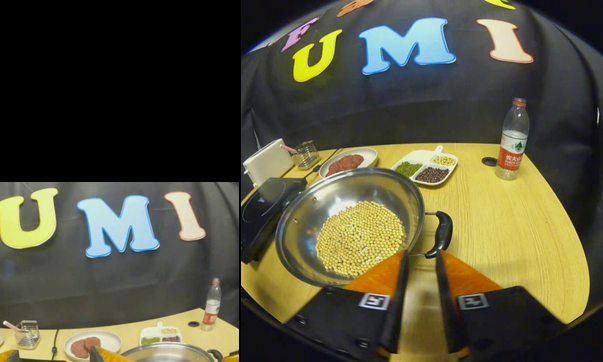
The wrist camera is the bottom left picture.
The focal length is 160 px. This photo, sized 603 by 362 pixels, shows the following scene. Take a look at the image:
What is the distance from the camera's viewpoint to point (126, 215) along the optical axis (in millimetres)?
783

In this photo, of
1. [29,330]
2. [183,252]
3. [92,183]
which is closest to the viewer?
[29,330]

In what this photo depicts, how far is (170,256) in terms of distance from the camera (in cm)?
85.3

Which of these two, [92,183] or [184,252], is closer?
[92,183]

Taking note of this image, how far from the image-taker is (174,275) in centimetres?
86.3

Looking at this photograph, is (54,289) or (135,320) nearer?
(54,289)

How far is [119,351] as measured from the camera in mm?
511

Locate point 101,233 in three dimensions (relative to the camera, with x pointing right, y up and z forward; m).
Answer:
(-0.079, 0.208, 0.754)

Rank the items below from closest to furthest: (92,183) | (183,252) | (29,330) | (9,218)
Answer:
(29,330) < (9,218) < (92,183) < (183,252)

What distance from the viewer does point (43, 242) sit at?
0.691 meters

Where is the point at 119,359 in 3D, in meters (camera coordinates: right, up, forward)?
(0.007, -0.088, 0.127)

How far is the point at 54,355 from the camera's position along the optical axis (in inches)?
18.97

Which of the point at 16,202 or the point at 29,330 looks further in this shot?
the point at 16,202

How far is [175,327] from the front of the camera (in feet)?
2.028

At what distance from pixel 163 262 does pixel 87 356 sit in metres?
0.623

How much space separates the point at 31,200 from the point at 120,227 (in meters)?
0.498

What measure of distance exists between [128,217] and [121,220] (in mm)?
46

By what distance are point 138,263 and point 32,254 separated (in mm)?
525

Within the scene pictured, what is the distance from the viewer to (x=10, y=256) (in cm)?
65.1

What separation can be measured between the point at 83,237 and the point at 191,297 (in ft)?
2.387

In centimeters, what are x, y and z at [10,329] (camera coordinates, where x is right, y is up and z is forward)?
(-53.7, -35.7, 64.5)

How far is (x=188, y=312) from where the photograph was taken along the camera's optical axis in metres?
0.786

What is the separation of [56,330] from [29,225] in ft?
2.031
